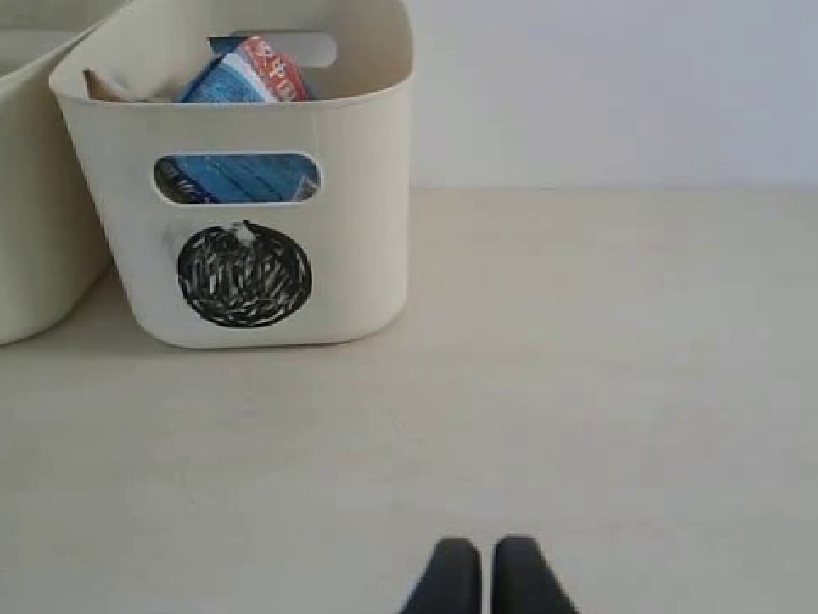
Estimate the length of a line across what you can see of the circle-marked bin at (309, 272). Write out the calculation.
Physical span ≈ 15.6 cm
Edge pixels: (87, 173), (408, 173)
Span in the image = 408 − 87 = 321 px
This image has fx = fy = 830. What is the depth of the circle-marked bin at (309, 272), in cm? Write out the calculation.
Distance = focal length × physical span ÷ span in the image = 830 × 15.6 ÷ 321 = 40.3 cm
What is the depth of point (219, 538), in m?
0.357
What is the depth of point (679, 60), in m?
0.604
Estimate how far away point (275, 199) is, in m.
0.419
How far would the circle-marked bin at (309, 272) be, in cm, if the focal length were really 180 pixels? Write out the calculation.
Distance = focal length × physical span ÷ span in the image = 180 × 15.6 ÷ 321 = 8.7 cm
